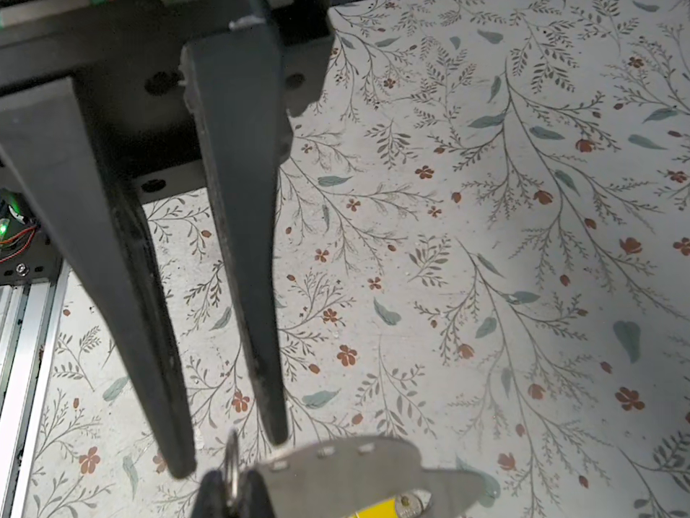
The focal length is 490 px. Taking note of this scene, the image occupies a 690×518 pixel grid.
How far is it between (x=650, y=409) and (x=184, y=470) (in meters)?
0.404

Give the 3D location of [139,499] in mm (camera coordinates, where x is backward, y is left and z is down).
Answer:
(-366, 161, 175)

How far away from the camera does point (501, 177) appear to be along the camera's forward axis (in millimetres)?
514

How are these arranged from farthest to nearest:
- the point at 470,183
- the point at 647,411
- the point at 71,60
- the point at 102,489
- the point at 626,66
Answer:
the point at 626,66
the point at 470,183
the point at 647,411
the point at 102,489
the point at 71,60

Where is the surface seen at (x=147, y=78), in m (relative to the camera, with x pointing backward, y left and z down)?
(-0.099, 0.044, -0.038)

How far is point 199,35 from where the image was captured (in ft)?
0.308

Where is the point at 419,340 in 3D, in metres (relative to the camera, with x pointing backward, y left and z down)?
(-0.434, -0.056, 0.062)

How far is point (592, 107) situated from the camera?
55.4 centimetres

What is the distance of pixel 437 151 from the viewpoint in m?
0.530

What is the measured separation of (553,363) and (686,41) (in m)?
0.391

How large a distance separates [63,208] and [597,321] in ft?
1.439

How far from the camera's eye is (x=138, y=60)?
0.305 feet

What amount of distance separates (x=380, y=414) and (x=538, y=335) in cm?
14.2

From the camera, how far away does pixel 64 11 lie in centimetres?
8.9

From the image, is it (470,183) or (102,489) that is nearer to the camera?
(102,489)

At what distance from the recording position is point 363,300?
0.450 meters

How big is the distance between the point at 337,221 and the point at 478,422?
0.201m

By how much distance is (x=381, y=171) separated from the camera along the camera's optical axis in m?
0.518

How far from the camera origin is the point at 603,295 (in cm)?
45.5

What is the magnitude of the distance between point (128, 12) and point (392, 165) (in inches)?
17.37

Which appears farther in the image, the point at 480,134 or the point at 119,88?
the point at 480,134

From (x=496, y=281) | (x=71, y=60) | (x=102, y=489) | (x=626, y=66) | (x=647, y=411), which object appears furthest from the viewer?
(x=626, y=66)

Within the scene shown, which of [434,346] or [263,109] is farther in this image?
[434,346]
